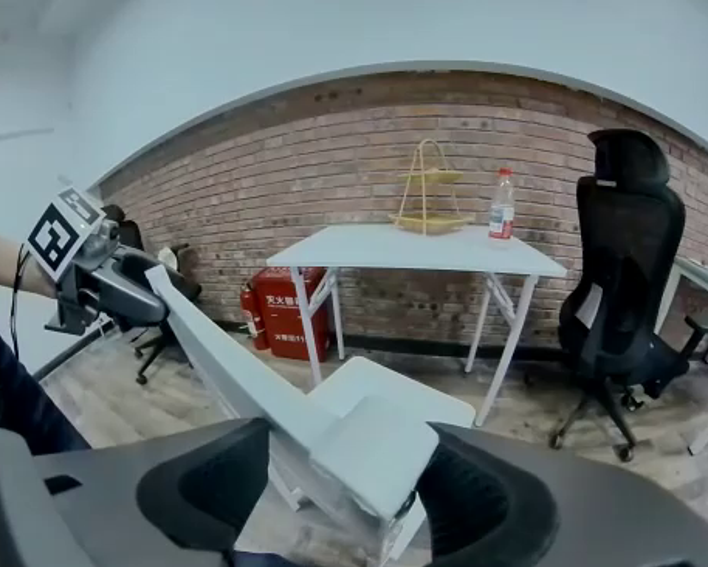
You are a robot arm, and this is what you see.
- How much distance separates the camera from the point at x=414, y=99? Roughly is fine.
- 89 cm
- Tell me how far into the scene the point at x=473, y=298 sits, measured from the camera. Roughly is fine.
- 115 cm
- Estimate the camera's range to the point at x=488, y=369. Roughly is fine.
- 116 cm
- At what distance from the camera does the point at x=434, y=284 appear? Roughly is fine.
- 117 cm
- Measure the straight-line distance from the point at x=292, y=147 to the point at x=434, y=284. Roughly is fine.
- 99 cm
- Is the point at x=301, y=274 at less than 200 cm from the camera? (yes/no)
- Yes
